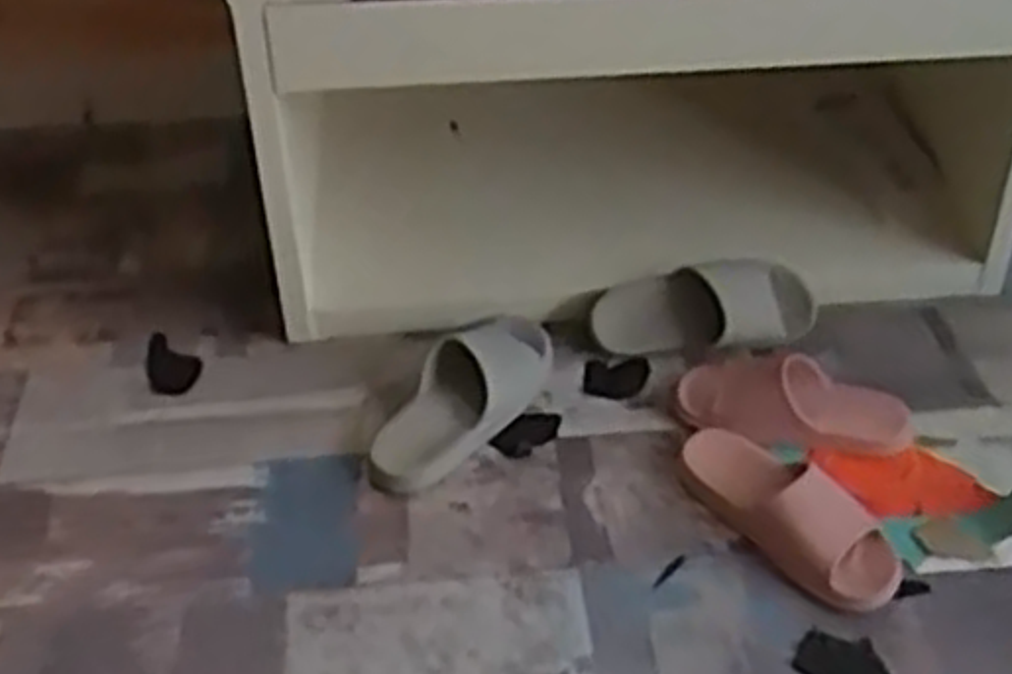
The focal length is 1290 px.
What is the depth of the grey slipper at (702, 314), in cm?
144.3
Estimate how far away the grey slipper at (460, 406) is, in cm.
138.0
